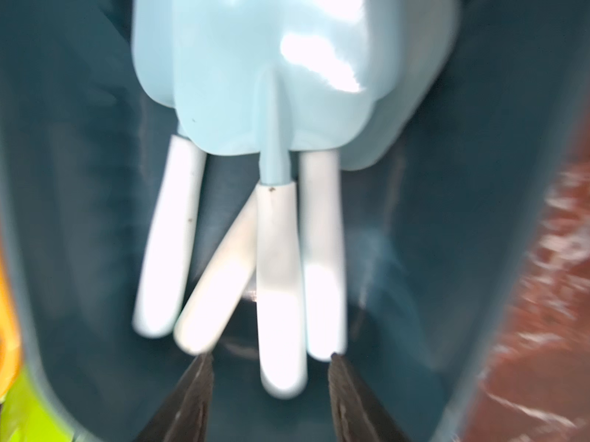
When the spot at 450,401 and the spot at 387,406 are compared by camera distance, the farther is the spot at 387,406.
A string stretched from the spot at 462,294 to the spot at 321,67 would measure 8.8 centimetres.
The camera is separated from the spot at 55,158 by 8.9 centimetres.
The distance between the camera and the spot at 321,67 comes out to 8.9 centimetres.
